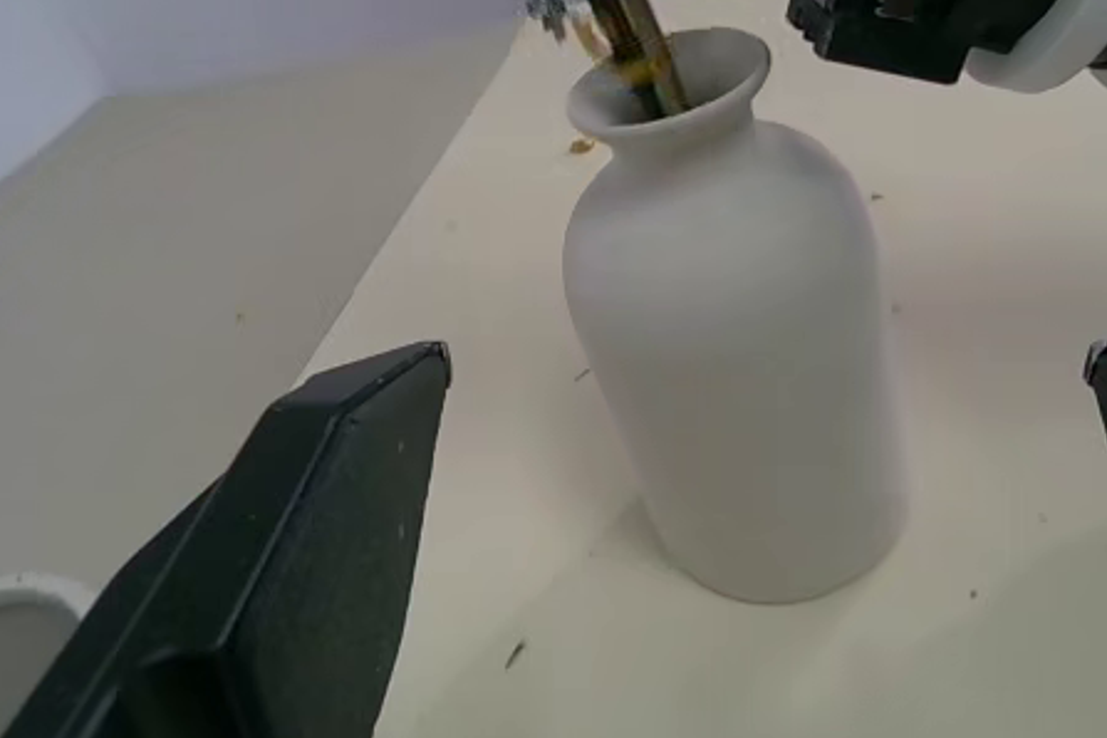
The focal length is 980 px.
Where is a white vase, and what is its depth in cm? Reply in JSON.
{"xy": [724, 271], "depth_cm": 20.5}
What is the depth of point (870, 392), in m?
0.24
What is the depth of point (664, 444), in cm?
23.2
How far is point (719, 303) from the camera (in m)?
0.21
